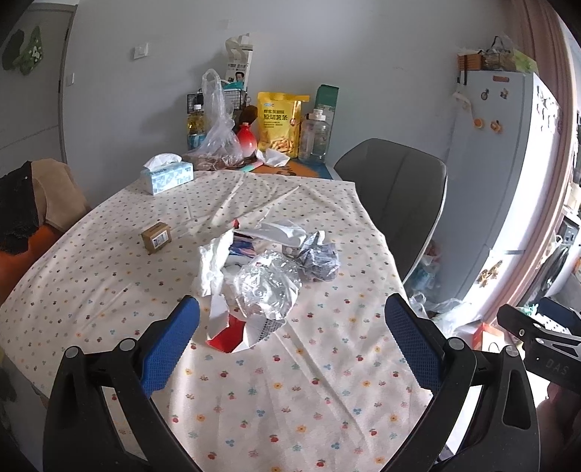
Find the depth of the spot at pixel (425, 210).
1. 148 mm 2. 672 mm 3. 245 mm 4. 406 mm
2.
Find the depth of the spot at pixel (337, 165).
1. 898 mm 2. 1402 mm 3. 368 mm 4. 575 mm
1.
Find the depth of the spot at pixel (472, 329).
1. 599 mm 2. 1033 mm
2.
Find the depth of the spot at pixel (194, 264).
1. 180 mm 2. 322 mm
2.
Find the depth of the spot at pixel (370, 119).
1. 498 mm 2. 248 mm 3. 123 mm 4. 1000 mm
4.
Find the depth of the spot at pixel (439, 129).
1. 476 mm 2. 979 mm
2.
